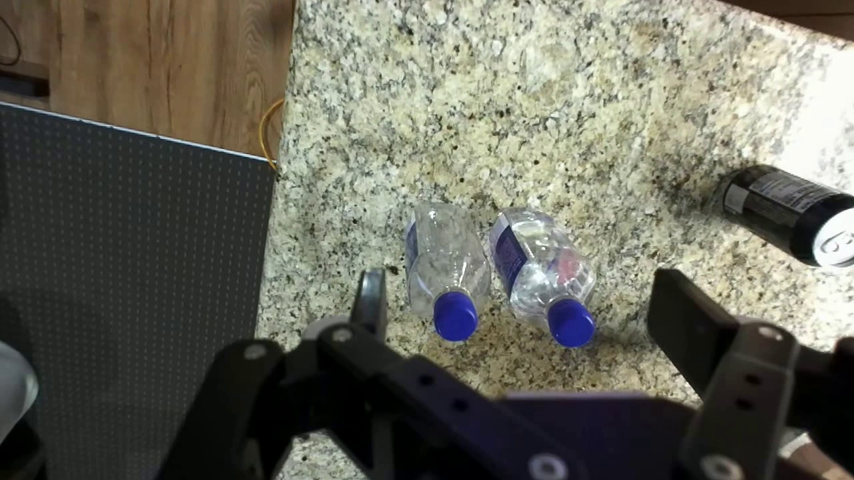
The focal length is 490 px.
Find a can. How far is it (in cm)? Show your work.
Location: (783, 211)
Opposite edges: (779, 247), (804, 178)
Apparent size = √((804 - 779)² + (247 - 178)²) = 73 px
True size ≈ 6.4 cm
Depth = focal length · true size / apparent size = 490 · 6.4 / 73 = 43.0 cm
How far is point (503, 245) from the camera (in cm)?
44.1
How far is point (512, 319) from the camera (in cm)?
55.1
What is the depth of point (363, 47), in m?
0.430
